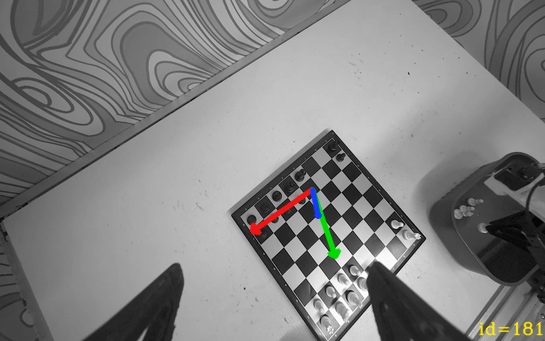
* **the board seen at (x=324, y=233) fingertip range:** 31cm
